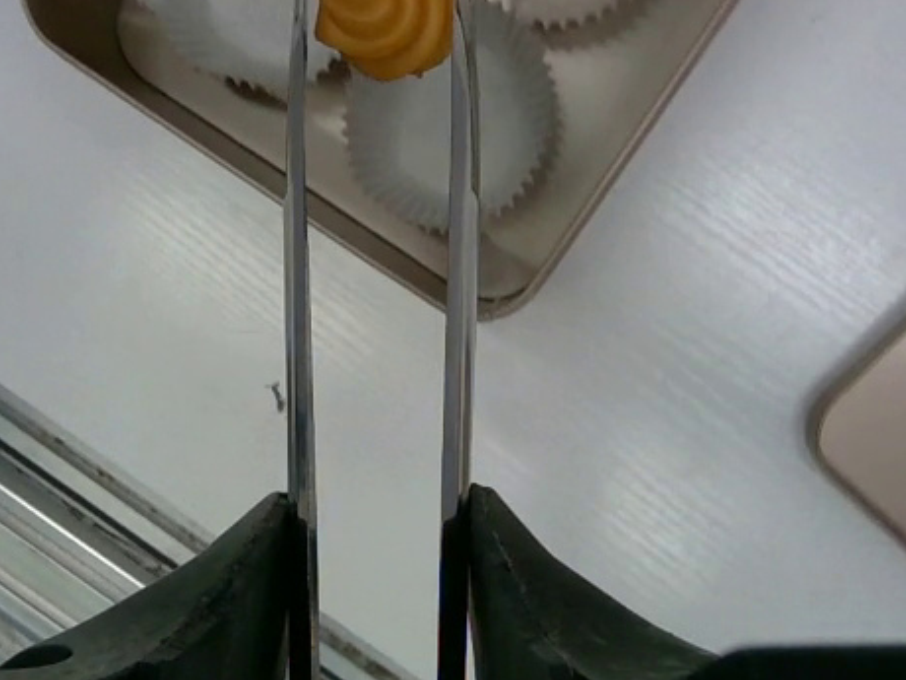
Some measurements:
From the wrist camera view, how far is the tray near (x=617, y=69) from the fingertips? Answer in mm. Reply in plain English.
Right now, the tray near (x=617, y=69) is 187 millimeters from the gripper tips.
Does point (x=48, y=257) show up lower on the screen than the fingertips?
No.
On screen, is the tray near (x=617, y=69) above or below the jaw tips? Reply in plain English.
The tray near (x=617, y=69) appears above the jaw tips in the frame.
